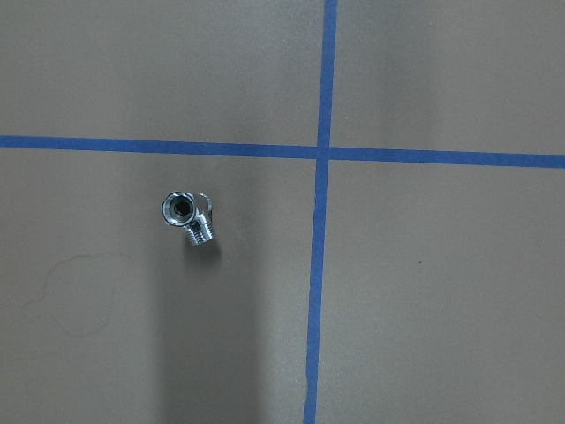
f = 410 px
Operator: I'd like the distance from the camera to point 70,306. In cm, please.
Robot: 34 cm
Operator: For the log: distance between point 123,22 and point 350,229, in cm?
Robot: 25 cm
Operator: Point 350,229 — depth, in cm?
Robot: 33 cm
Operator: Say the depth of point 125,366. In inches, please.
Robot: 14 in
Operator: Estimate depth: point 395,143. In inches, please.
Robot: 13 in
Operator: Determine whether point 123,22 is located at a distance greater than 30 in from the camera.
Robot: no
